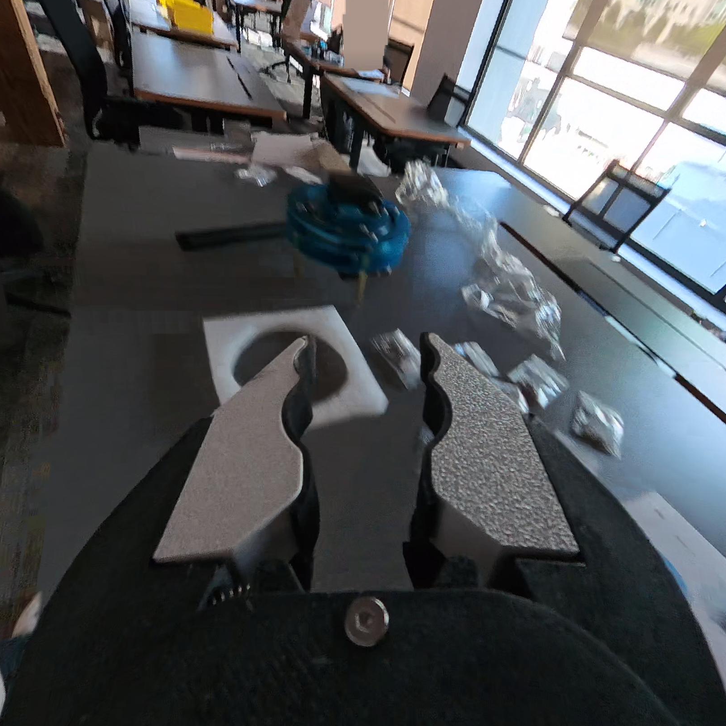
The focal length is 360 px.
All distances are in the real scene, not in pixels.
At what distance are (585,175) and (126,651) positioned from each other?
14.884 feet

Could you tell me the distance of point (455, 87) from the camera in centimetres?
290.6

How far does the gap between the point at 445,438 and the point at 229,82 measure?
9.568 feet

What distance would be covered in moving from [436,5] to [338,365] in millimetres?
6109

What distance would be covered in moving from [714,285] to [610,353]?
3442 millimetres

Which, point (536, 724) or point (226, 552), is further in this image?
point (226, 552)

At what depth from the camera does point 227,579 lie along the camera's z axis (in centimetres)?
6.2

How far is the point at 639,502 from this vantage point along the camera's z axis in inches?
11.22

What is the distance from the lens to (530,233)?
623 millimetres

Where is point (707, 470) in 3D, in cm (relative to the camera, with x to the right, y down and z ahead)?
(32.1, 10.0, 32.5)

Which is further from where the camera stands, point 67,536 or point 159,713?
point 67,536

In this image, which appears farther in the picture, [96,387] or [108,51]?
[108,51]

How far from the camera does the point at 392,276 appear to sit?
43.4cm

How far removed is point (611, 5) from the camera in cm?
311.0

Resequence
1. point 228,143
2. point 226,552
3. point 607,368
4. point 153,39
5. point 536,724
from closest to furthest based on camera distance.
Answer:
point 536,724
point 226,552
point 607,368
point 228,143
point 153,39

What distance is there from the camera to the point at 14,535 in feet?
3.708

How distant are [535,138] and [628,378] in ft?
15.059

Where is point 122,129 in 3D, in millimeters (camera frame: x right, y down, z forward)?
(-1419, -1382, 2218)

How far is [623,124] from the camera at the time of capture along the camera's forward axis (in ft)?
10.397

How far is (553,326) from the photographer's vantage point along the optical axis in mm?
434

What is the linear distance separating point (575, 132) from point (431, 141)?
77.75 inches

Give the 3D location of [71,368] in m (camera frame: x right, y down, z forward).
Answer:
(-0.205, 0.004, 0.263)

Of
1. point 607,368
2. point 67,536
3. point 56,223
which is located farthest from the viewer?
point 56,223
